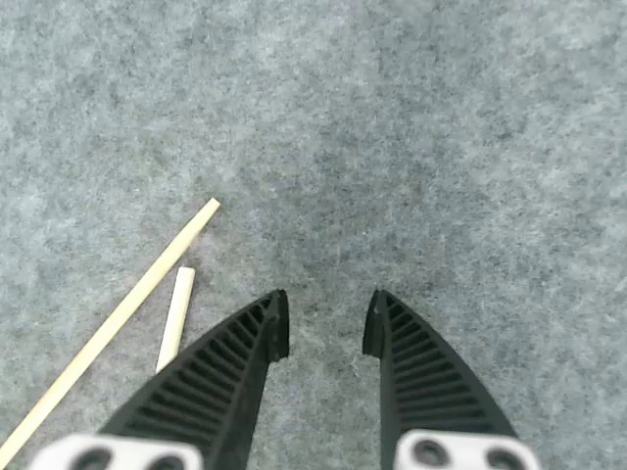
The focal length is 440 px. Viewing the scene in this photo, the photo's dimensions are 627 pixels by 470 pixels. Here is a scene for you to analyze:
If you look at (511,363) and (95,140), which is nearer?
(511,363)

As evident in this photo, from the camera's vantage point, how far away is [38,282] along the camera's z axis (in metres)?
0.17

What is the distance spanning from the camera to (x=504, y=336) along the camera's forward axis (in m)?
0.14

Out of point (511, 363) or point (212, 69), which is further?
point (212, 69)

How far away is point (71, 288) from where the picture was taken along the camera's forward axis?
0.533 feet

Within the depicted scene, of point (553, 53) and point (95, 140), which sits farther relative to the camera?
point (95, 140)

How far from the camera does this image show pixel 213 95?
161mm

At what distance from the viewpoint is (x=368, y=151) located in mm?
150

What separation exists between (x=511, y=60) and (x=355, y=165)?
2.43 inches

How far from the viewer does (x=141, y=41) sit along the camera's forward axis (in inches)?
6.62

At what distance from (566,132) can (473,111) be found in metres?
0.03

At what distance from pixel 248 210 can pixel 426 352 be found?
0.08 meters

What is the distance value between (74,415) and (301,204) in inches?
4.31

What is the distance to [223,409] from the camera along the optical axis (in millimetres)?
88

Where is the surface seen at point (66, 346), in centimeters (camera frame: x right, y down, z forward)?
(-8.7, 4.2, 16.1)

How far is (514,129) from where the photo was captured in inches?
5.70

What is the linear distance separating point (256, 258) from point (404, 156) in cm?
6.1

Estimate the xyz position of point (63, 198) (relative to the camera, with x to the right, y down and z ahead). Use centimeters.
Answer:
(-9.1, -1.1, 16.7)

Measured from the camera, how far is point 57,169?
0.553 ft

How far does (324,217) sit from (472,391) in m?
0.07

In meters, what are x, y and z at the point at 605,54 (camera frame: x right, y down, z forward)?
(0.095, -0.056, 0.142)
